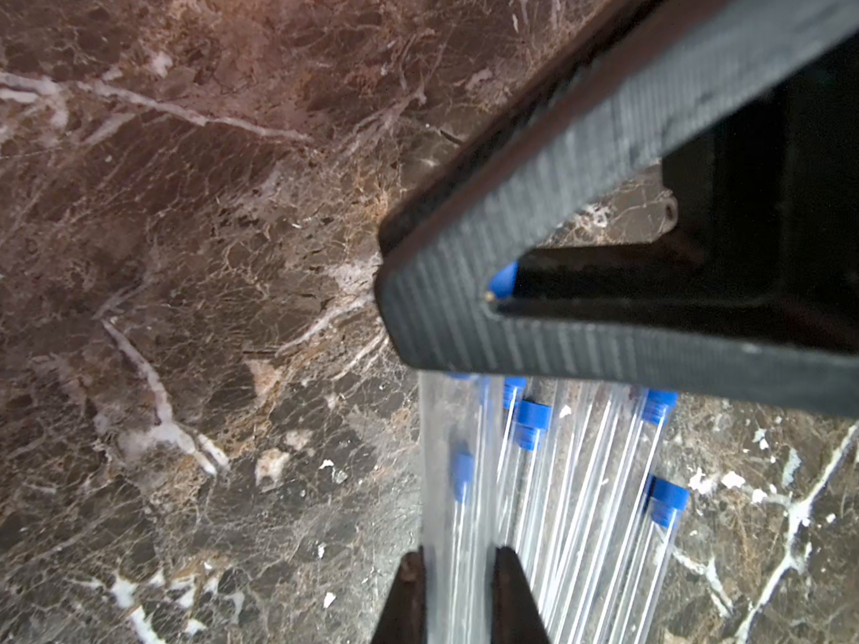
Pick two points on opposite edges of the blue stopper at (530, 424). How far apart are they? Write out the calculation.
Real span: about 2.1 cm
Opposite edges: (524, 449), (536, 403)
Apparent span = sqrt((536 - 524)^2 + (449 - 403)^2) = 48 px
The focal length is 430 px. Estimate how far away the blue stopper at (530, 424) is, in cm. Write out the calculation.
Distance from the camera = focal length * real span / apparent span = 430 * 2.1 / 48 = 18.8 cm
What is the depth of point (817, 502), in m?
0.25
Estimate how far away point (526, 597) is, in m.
0.08
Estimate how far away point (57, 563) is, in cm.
15.9
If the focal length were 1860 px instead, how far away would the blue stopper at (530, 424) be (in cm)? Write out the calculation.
Distance from the camera = focal length * real span / apparent span = 1860 * 2.1 / 48 = 81.4 cm
